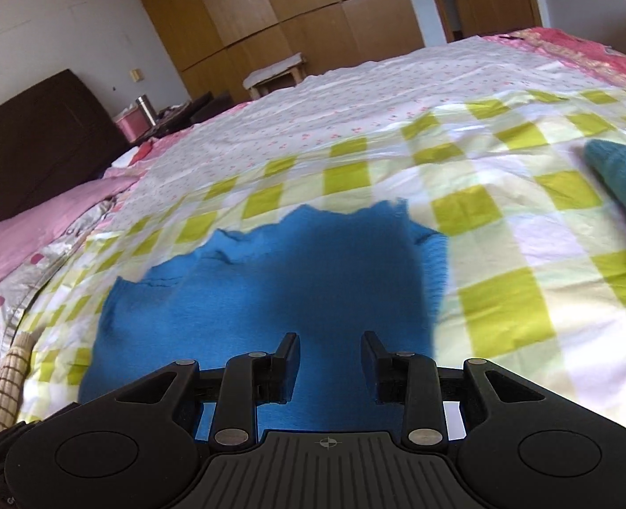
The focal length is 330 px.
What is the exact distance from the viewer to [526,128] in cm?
32.8

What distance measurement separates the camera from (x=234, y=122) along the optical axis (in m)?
0.98

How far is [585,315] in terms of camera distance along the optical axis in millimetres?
157

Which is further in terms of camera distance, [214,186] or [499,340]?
[214,186]

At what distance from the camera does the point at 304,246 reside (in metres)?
0.30

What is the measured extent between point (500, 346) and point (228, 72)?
2.43 metres

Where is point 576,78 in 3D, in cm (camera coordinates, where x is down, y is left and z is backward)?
(-34.7, -50.3, -41.8)

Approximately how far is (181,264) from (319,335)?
0.23m

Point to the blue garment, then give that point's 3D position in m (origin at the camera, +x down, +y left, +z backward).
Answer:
(261, 290), at (0.029, 0.041, -0.262)

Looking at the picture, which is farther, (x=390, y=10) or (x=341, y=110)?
(x=390, y=10)

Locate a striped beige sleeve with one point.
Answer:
(5, 379)

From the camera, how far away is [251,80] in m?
1.82

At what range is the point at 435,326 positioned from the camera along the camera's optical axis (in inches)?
8.23

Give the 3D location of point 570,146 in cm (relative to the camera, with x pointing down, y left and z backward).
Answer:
(-12.7, -29.3, -27.9)

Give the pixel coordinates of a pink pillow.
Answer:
(40, 232)

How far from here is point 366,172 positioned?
38.5 centimetres

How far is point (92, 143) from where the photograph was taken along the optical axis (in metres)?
1.22

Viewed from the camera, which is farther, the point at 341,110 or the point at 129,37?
the point at 129,37

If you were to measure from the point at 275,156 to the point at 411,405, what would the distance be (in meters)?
0.56

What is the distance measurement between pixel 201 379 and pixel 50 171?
1.44m
